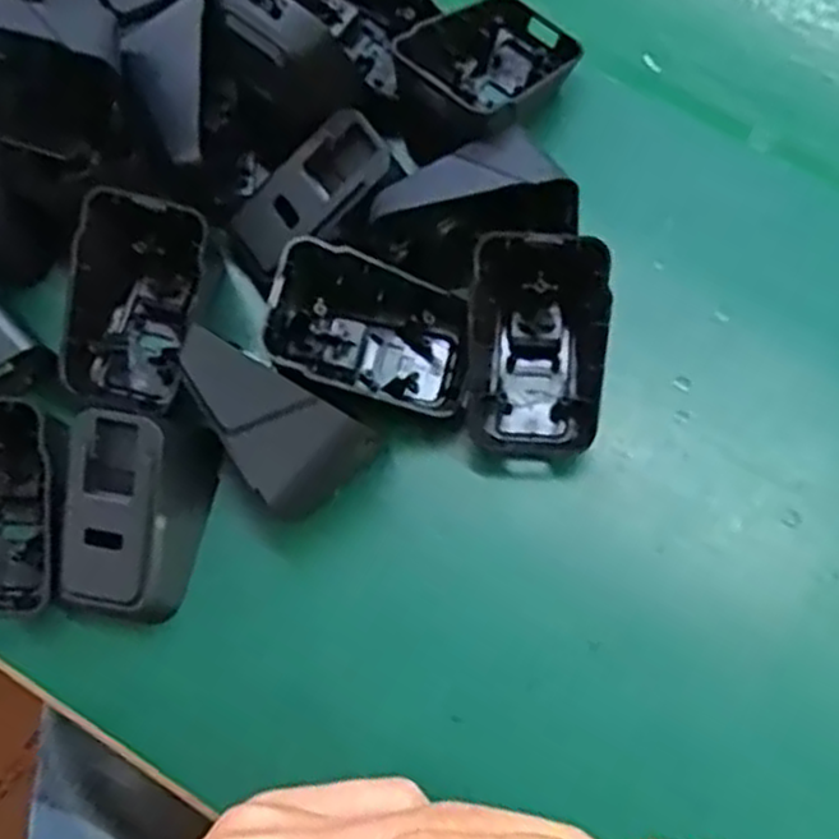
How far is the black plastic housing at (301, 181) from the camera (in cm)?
32.5
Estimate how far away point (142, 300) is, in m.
0.307
